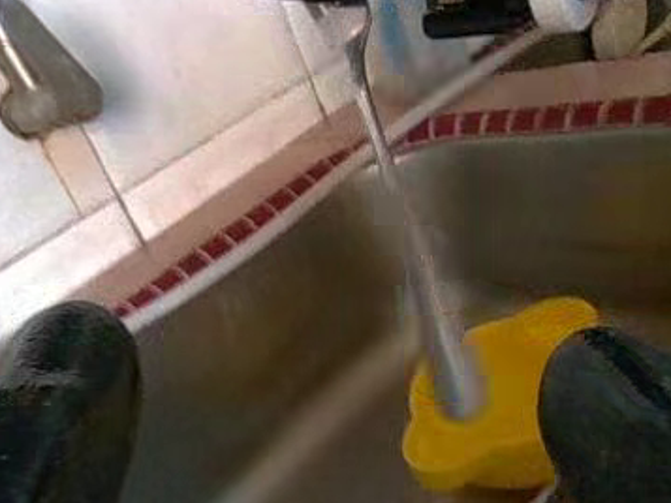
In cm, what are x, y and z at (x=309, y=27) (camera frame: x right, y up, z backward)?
(-2.2, 17.9, -62.2)

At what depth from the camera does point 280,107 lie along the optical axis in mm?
603

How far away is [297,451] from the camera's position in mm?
483

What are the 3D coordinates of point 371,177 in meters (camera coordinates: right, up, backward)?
(0.024, 0.049, -0.520)

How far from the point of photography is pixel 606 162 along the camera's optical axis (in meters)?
0.45

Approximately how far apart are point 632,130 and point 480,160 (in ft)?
0.33

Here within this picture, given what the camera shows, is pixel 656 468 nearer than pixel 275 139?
Yes

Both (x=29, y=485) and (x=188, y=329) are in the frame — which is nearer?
(x=29, y=485)

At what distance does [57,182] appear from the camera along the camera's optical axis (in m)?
0.48

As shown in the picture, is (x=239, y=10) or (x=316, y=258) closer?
(x=316, y=258)

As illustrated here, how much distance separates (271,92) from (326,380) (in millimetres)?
233

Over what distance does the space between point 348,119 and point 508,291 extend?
18.9 centimetres

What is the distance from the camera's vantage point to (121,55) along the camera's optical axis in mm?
506

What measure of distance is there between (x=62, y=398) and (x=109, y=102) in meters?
0.46

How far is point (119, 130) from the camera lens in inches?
19.97

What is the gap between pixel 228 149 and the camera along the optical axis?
1.868 ft

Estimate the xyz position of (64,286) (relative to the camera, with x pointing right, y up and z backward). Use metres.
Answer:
(-0.175, -0.023, -0.480)

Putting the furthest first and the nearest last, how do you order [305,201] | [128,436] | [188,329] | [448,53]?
[448,53], [305,201], [188,329], [128,436]

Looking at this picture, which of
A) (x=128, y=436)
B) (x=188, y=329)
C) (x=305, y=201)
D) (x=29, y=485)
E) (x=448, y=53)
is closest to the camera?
(x=29, y=485)

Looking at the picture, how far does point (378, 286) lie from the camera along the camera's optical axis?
0.53 metres

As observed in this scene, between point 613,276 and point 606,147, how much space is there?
8.4 cm

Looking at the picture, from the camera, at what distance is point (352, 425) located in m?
0.50

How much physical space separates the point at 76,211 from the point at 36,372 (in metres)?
0.43
